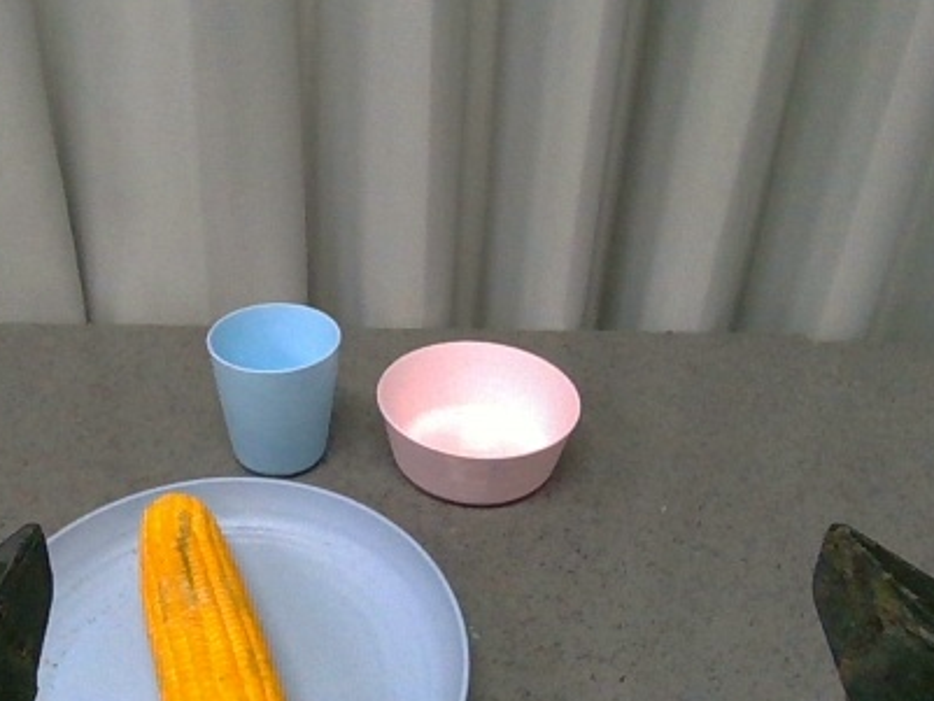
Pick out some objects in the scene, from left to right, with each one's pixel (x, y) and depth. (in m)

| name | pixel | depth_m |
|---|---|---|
| blue cup | [276, 364] | 0.578 |
| pink bowl | [471, 422] | 0.599 |

